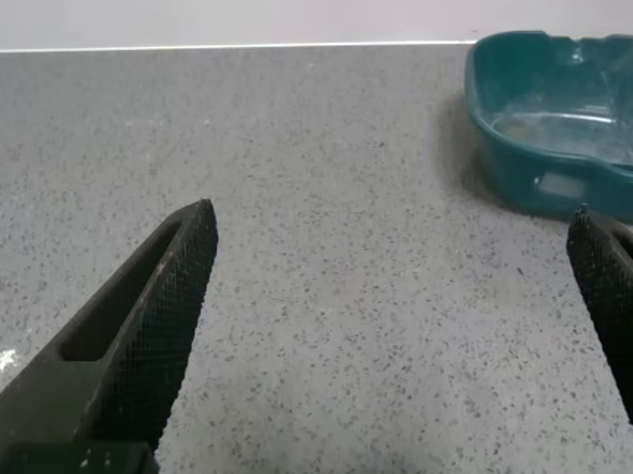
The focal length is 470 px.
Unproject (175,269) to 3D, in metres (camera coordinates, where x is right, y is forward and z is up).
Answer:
(-0.030, 0.103, -0.007)

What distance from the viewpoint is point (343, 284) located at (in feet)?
1.11

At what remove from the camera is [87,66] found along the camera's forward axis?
0.59m

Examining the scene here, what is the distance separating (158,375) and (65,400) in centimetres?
2.2

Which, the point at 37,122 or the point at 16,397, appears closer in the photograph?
the point at 16,397

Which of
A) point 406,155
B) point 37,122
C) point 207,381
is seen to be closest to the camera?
point 207,381

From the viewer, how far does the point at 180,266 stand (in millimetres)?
105

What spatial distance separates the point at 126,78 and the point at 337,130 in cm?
27.4

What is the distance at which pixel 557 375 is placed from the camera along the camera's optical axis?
0.28 meters

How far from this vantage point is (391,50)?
59.0cm

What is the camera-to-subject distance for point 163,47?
24.22 inches

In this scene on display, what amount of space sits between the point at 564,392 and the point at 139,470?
0.898 ft

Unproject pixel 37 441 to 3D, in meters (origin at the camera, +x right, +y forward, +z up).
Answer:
(-0.038, 0.067, -0.028)

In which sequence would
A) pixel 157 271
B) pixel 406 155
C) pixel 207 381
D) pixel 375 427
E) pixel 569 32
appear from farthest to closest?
1. pixel 569 32
2. pixel 406 155
3. pixel 207 381
4. pixel 375 427
5. pixel 157 271

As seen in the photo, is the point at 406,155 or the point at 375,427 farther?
the point at 406,155

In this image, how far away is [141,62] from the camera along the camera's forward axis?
1.962 feet

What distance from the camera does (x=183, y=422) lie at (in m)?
0.28

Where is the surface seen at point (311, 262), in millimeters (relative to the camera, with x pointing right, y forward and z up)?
(-3, 353, -19)

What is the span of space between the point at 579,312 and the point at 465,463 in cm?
13.5

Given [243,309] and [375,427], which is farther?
[243,309]

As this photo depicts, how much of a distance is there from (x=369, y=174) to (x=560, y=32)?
1.202 ft

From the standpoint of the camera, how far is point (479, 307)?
0.32 m

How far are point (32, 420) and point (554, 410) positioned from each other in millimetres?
272
